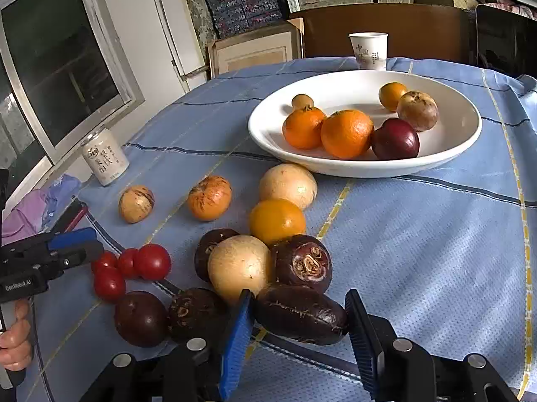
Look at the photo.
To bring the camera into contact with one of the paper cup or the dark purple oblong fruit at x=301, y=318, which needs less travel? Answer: the dark purple oblong fruit
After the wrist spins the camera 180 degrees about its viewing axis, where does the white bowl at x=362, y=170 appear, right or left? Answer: left
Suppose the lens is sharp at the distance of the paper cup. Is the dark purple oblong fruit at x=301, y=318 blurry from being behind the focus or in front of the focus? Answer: in front of the focus
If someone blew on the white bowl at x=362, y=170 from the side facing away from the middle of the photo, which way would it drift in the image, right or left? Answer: left
